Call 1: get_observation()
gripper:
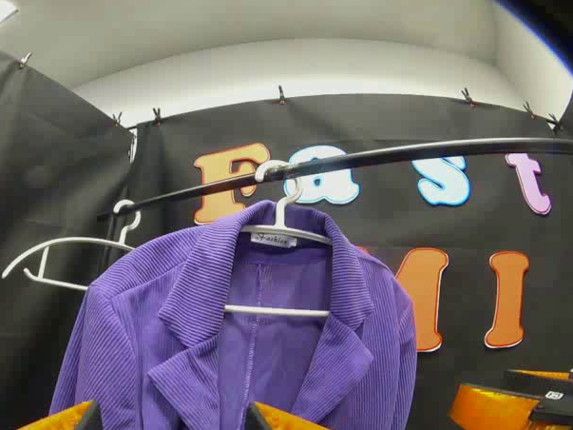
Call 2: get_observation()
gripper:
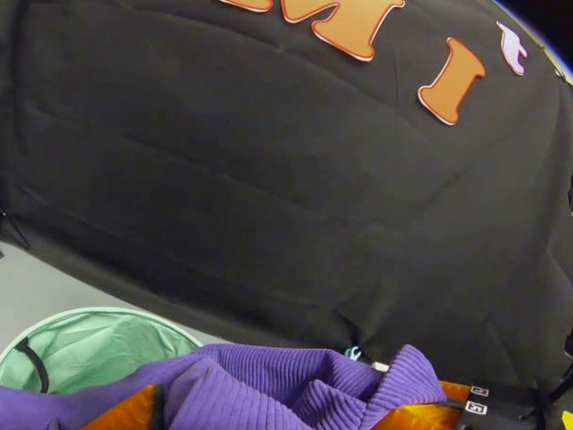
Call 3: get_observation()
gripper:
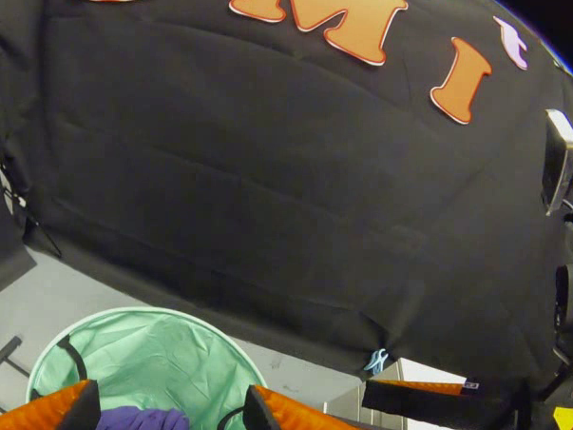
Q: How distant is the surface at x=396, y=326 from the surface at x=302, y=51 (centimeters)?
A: Straight line: 95.2 centimetres.
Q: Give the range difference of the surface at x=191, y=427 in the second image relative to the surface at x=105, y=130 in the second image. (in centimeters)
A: Looks like -51.5 centimetres.
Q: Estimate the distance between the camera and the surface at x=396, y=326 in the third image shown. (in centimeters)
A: I'd say 95.8 centimetres.
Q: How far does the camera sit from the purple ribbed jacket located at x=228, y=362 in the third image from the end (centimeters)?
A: I'd say 27.3 centimetres.
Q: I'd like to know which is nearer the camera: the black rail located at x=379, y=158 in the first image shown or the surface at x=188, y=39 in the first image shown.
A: The nearer one is the black rail located at x=379, y=158 in the first image shown.
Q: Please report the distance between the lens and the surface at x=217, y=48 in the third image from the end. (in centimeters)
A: The camera is 221.1 centimetres from the surface at x=217, y=48 in the third image from the end.
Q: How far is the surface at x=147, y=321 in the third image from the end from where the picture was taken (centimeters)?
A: About 24.8 centimetres from the camera.
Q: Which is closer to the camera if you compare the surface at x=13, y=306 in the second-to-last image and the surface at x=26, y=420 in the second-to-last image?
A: Should be the surface at x=26, y=420 in the second-to-last image.
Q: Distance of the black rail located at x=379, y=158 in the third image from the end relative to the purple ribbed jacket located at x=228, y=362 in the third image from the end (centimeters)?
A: It's about 30.6 centimetres.
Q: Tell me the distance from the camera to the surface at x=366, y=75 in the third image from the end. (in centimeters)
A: The camera is 177.8 centimetres from the surface at x=366, y=75 in the third image from the end.
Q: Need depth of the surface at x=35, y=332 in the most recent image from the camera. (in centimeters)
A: Maybe 62.5 centimetres.
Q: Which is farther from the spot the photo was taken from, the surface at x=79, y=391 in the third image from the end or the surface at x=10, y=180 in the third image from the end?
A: Looks like the surface at x=10, y=180 in the third image from the end.
